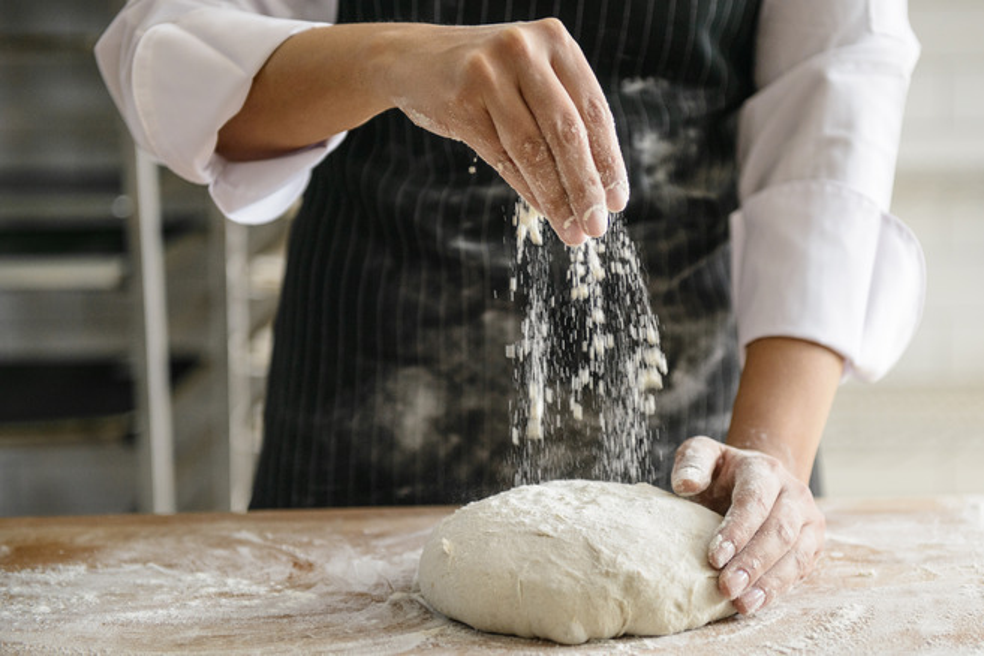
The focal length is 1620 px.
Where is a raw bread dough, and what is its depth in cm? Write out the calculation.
Location: (574, 562)
Edges: (418, 565), (709, 565)
Span in pixels = 709 − 418 = 291 px
Actual span ≈ 18.5 cm
Distance = focal length × actual span / span in pixels = 1620 × 18.5 / 291 = 103.0 cm
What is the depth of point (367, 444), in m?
1.283
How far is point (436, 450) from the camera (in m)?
1.281
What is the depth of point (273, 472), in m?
1.326
